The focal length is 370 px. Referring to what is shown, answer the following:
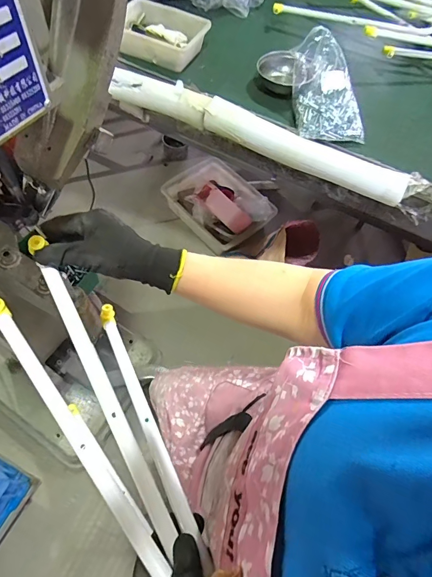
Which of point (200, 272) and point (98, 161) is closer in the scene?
point (200, 272)

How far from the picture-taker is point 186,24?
0.988 m

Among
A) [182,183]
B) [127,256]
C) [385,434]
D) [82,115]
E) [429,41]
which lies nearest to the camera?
[385,434]

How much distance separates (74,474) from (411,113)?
1.491 metres

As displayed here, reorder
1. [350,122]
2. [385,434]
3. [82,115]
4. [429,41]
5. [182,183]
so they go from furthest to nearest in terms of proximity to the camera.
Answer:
[182,183], [429,41], [350,122], [82,115], [385,434]

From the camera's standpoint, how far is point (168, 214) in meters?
1.858

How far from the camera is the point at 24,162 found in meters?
0.330

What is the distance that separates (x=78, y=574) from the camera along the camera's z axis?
3.796 ft

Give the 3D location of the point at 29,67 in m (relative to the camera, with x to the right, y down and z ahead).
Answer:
(-0.121, -0.144, 0.224)

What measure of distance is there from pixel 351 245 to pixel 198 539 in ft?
5.795

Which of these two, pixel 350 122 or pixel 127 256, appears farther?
pixel 350 122

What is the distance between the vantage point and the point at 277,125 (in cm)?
88.0

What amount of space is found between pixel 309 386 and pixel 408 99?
1.106m

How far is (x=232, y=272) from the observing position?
0.398m

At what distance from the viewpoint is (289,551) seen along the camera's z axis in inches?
8.28

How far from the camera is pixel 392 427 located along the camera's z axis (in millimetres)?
205

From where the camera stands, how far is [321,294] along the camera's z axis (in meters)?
0.371

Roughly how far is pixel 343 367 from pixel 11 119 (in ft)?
0.900

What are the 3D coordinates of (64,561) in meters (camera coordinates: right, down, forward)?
(-0.465, 0.822, 1.158)

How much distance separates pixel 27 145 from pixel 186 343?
144.2 centimetres

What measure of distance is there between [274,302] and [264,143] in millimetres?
588

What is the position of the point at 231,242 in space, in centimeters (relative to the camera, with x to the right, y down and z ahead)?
(6.7, -21.5, 167.6)

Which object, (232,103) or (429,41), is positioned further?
(429,41)
